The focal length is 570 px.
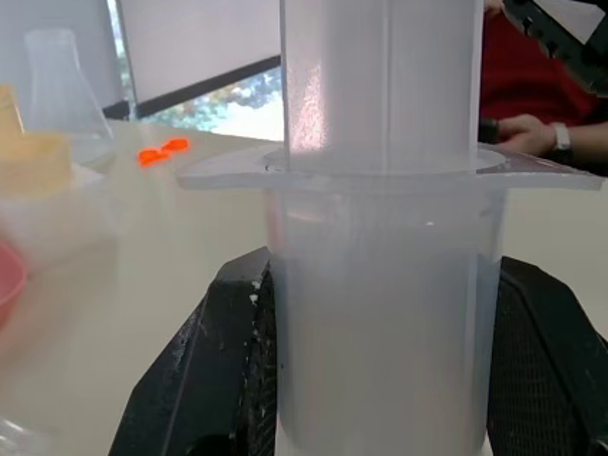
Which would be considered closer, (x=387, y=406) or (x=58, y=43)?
(x=387, y=406)

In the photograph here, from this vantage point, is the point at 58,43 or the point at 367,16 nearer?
the point at 367,16

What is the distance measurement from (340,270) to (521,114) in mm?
958

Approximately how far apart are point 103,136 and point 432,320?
57.7 cm

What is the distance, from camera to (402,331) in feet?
0.258

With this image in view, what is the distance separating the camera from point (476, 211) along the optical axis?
0.076 metres

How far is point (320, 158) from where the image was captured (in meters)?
0.079

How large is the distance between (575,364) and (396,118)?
3.8cm

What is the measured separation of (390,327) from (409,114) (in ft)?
0.097

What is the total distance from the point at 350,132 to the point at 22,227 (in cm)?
40.1

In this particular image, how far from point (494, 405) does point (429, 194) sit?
35 mm

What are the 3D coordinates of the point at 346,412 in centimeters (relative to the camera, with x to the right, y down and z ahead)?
(0.6, 2.7, 8.3)

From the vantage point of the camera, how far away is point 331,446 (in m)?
0.086

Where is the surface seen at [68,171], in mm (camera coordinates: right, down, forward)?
(-185, -45, 449)

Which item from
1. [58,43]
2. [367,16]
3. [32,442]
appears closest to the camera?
[367,16]

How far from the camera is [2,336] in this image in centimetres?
36.0

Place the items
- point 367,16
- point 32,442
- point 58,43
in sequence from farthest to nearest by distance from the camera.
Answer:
point 58,43 → point 32,442 → point 367,16

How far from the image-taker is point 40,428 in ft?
0.922

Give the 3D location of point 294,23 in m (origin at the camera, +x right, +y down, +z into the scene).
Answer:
(-0.001, -0.028, 0.077)

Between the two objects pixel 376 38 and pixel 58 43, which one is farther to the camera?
pixel 58 43

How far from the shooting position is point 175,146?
2.144 feet

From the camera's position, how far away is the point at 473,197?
0.075 meters

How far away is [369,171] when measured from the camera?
0.077 meters
